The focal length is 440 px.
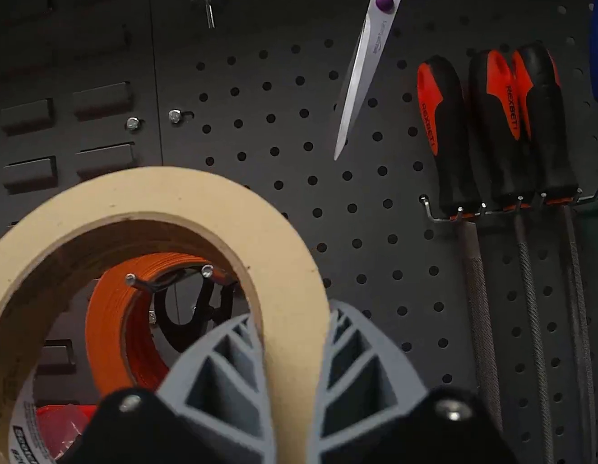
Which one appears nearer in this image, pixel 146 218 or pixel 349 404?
pixel 349 404

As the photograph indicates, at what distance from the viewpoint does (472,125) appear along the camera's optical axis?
0.29 metres

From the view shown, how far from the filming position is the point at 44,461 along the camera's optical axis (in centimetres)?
10.9

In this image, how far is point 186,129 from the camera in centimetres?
33.0

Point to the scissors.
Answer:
(186,313)

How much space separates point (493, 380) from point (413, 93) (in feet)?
0.67

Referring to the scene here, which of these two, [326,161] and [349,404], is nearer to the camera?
[349,404]

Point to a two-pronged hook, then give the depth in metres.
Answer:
(167, 277), 0.208 metres

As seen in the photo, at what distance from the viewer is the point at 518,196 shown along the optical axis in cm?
26.4

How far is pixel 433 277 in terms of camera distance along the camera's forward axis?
309 millimetres

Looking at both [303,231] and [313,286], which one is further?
[303,231]

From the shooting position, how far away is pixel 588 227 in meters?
0.29

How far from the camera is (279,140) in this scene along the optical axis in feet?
1.05

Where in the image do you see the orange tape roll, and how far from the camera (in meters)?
(110,315), 0.204 meters

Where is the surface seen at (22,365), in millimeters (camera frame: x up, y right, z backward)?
(-40, -80, -122)

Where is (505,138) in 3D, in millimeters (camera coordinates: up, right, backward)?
(59, 133, -274)

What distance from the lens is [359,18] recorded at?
1.030ft

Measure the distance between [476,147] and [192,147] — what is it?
0.673 ft

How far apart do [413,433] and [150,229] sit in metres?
0.09

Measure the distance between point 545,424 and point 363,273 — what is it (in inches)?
6.42
